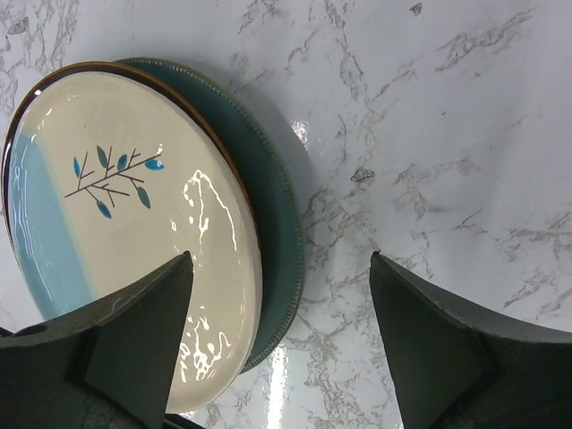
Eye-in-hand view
[INFO] farther target (the point at <379, 275>, the point at <464, 413>): The point at <379, 275>
[INFO] 3D dist the point at <402, 177> to the point at <504, 390>: 5.3 in
[INFO] the point at <503, 267> / the point at <538, 188> distance: 1.6 in
[INFO] the point at <402, 177> z-depth: 7.2 in
